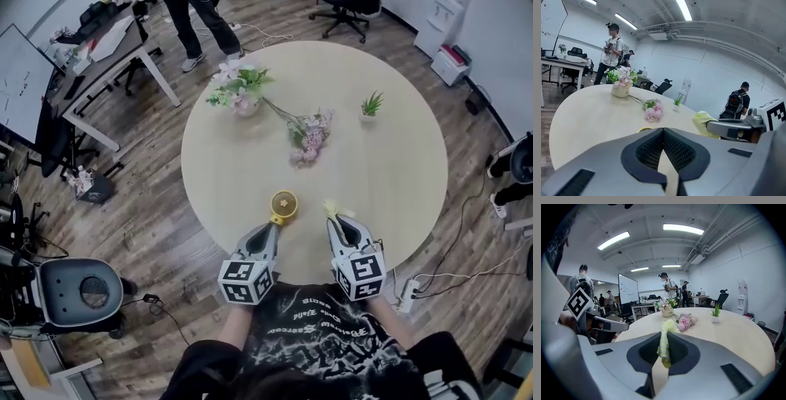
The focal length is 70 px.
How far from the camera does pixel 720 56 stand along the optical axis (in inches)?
85.68

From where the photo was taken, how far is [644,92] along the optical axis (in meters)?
0.791

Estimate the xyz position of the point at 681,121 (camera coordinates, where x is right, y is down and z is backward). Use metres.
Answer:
(0.113, 0.150, -0.456)

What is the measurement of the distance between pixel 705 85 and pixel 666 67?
1.875 metres

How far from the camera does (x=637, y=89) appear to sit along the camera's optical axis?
2.601 feet

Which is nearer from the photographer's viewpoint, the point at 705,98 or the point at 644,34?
the point at 705,98

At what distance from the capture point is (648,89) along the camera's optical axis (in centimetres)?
296.3

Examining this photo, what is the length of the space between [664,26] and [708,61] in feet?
7.970

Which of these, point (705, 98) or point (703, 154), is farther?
point (705, 98)

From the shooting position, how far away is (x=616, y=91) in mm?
407

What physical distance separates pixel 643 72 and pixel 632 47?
7.954 ft

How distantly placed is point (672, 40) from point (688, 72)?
200.7cm

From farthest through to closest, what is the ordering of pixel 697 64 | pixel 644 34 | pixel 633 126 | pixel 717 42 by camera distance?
1. pixel 644 34
2. pixel 697 64
3. pixel 717 42
4. pixel 633 126

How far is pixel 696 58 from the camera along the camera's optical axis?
2622 mm

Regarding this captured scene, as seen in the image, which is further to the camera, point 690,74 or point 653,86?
point 653,86

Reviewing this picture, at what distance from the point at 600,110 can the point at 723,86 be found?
10.179 ft

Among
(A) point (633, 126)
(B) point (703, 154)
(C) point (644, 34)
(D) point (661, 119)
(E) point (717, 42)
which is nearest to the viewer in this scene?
(B) point (703, 154)

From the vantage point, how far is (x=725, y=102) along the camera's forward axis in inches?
83.94

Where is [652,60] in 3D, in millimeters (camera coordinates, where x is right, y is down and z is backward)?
(-562, -2026, -3655)

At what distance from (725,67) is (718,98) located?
1170 millimetres

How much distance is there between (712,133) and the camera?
0.526 ft

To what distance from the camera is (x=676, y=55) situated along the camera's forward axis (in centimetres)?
302.8

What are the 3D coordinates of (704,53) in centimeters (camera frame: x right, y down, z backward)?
(168.6, -177.1, -246.5)
